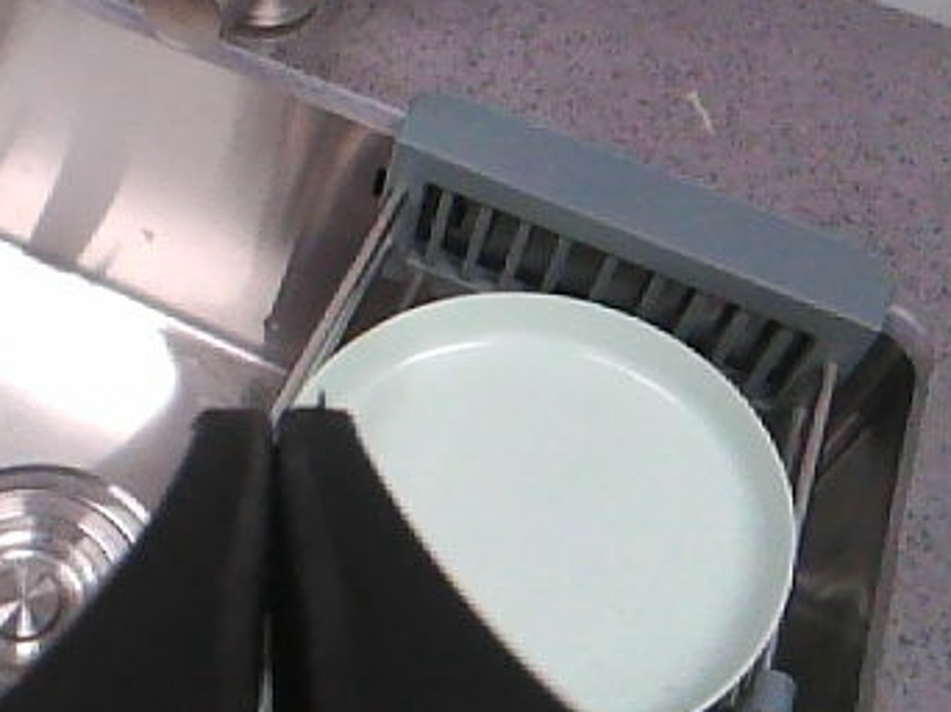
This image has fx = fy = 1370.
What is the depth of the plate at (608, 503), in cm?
49.6
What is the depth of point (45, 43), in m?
0.618
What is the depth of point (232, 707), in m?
0.073
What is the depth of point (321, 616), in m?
0.083
